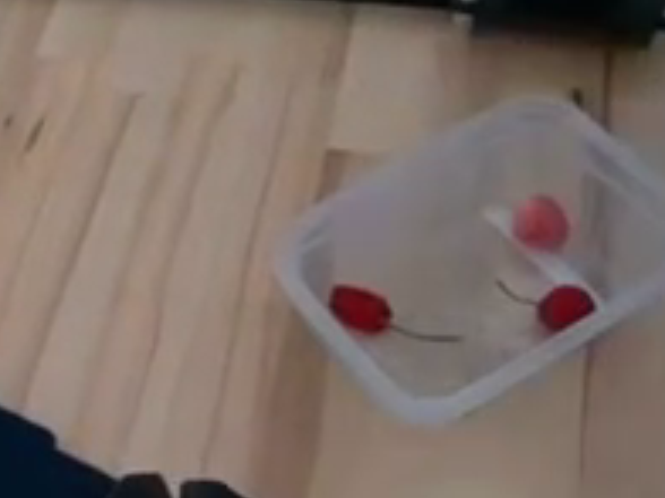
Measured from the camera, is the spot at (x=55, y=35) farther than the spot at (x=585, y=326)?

Yes

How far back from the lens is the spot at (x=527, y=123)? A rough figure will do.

About 607mm

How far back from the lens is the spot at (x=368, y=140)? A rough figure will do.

About 642mm

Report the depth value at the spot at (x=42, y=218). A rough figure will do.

About 598mm

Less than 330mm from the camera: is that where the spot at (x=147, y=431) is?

No

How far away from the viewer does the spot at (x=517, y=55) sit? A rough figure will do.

About 686mm

